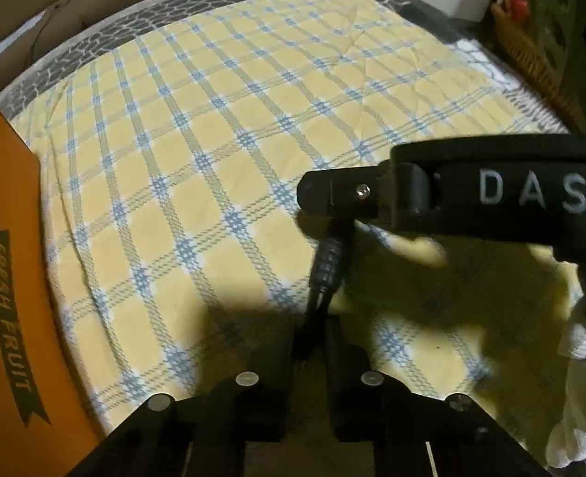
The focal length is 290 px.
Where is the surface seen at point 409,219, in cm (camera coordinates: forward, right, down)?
(7.7, 3.3, -0.6)

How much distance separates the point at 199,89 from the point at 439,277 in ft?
0.676

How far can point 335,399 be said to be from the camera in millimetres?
71

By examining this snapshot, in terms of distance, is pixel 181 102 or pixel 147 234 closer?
pixel 147 234

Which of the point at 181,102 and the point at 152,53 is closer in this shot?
the point at 181,102

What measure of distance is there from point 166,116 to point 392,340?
199mm

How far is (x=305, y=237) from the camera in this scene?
0.142 meters

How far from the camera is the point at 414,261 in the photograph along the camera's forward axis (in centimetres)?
13.8

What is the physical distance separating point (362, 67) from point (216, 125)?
0.431ft

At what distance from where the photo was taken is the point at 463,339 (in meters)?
0.121

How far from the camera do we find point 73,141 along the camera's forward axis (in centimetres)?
16.9

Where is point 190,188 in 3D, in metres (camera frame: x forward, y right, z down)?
(0.152, -0.057, -0.028)

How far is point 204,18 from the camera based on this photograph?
0.805 ft

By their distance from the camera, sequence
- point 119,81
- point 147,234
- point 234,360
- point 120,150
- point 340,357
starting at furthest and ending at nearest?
point 119,81 > point 120,150 > point 147,234 > point 234,360 > point 340,357

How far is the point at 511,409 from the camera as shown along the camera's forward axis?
10.2 centimetres

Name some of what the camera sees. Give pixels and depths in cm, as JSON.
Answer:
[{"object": "dark pen-like stick", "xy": [328, 266], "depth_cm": 12.0}]

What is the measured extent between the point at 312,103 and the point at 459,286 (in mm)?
148

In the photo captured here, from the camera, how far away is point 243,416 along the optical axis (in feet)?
0.215
